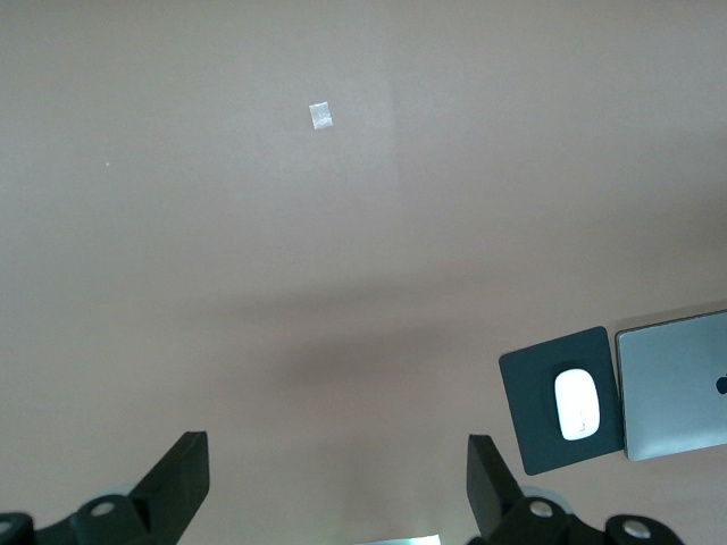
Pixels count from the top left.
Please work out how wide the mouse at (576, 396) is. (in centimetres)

About 6 cm

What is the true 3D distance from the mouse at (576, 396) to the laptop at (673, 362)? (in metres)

About 0.15 m

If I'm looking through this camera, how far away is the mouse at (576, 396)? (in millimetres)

About 631 mm

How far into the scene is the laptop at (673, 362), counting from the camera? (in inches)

About 25 in

